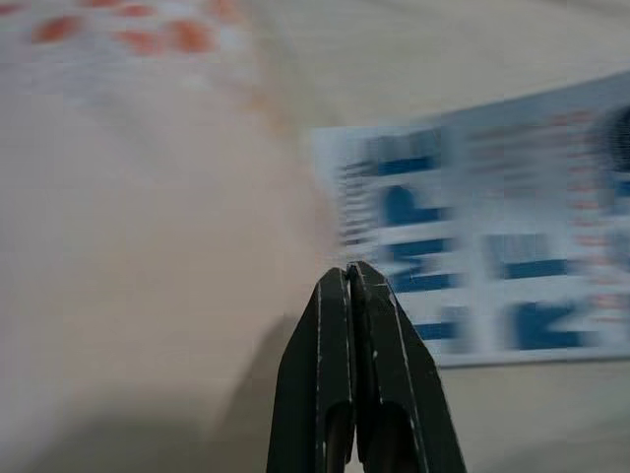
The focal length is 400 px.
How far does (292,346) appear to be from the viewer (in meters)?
0.08

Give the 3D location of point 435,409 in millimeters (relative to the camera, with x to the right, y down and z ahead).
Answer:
(19, 28, 64)

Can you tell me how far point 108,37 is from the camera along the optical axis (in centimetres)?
21.5

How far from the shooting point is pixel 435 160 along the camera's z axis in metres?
0.22

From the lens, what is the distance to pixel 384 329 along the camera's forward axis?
0.07m

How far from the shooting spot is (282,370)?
0.07 m

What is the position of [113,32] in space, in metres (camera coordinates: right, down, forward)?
(-0.113, -0.114, 0.219)

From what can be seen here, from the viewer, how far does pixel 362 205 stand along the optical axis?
0.22 metres

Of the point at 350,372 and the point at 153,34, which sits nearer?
the point at 350,372

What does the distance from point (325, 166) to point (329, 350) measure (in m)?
0.16

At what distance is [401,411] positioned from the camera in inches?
2.48

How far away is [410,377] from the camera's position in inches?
2.66

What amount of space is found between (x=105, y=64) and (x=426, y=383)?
21.2 cm

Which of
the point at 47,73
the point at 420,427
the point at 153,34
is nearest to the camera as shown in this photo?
the point at 420,427

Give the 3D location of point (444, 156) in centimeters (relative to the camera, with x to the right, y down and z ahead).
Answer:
(7.0, -4.5, 22.2)

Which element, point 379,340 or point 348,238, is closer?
point 379,340

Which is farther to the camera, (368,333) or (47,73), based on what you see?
(47,73)

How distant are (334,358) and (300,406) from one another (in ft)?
0.03

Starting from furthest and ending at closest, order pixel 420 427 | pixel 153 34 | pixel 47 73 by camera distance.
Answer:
1. pixel 153 34
2. pixel 47 73
3. pixel 420 427

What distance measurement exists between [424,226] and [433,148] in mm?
45

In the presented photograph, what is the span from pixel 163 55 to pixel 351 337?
0.20m

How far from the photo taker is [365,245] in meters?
0.21

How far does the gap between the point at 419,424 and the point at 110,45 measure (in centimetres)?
23.4
